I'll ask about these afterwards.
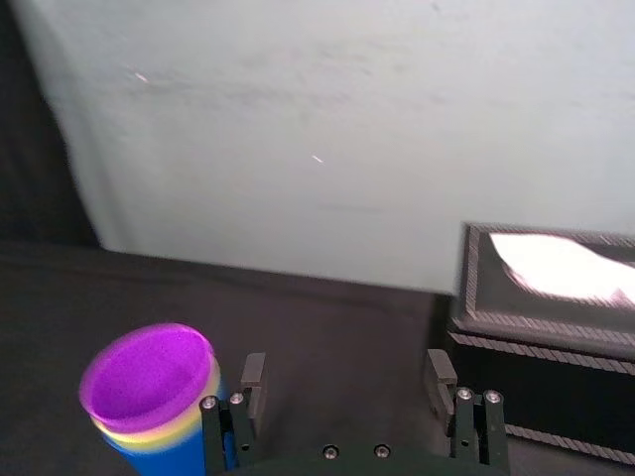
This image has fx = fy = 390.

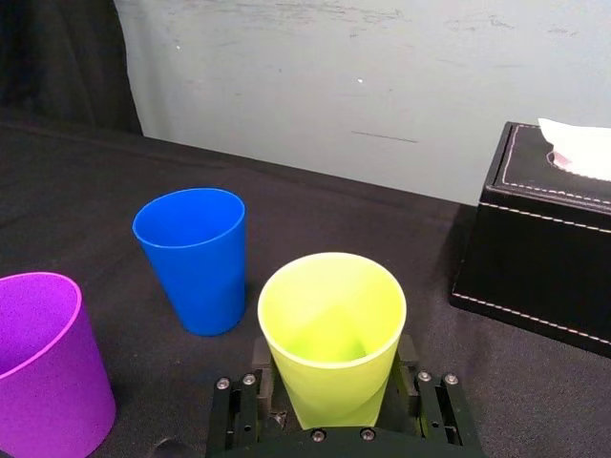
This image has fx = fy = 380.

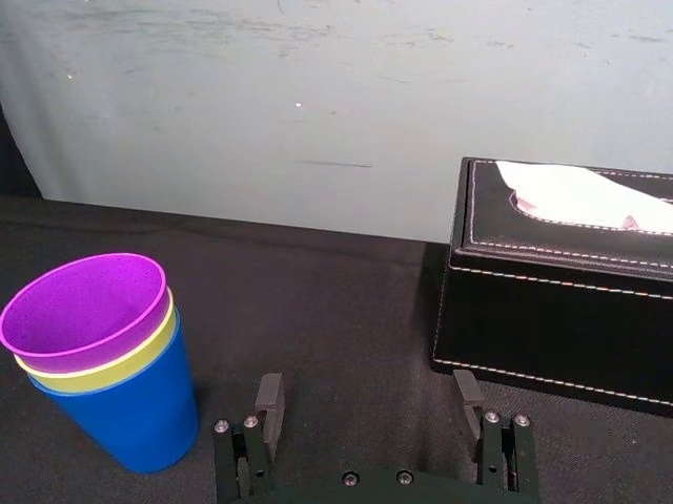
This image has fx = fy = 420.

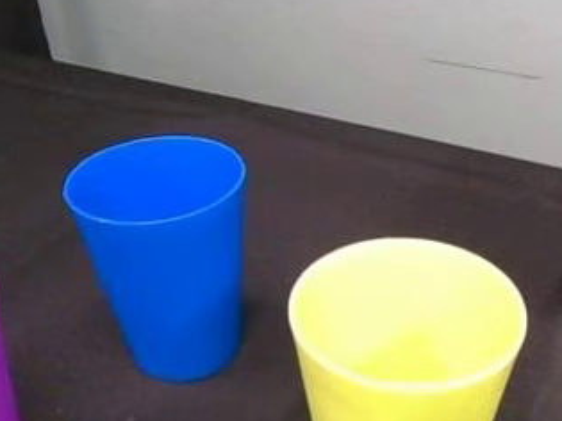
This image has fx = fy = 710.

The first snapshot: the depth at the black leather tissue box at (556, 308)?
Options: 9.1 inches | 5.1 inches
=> 9.1 inches
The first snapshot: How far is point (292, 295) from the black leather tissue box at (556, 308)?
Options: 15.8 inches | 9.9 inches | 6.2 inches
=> 9.9 inches
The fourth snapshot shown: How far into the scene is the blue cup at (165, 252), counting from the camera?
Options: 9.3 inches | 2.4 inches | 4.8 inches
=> 9.3 inches
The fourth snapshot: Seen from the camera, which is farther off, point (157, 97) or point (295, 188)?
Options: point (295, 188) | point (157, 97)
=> point (157, 97)
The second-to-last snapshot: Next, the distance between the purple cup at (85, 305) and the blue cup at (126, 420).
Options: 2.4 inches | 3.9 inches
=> 2.4 inches
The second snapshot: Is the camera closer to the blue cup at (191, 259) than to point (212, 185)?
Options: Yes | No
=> Yes
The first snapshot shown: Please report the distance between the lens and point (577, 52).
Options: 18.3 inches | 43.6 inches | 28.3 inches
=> 18.3 inches
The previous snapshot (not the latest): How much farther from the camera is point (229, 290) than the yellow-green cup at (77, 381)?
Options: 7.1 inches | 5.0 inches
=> 7.1 inches
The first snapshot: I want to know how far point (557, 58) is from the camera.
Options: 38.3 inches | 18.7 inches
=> 18.7 inches
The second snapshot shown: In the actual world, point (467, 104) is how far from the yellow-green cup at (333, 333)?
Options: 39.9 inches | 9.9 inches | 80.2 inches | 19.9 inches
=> 19.9 inches
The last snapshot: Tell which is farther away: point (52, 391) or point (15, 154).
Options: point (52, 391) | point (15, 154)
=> point (15, 154)
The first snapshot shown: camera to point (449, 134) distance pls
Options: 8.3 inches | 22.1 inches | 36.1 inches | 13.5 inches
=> 22.1 inches
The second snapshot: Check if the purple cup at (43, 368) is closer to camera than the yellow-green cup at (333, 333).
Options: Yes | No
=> Yes
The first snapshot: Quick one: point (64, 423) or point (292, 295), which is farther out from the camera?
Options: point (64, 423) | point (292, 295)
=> point (292, 295)
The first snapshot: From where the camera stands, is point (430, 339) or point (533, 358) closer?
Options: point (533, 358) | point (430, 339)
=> point (533, 358)
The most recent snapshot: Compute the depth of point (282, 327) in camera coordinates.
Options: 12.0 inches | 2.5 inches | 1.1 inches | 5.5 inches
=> 12.0 inches
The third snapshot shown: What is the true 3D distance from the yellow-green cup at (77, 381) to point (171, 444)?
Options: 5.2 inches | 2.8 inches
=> 2.8 inches
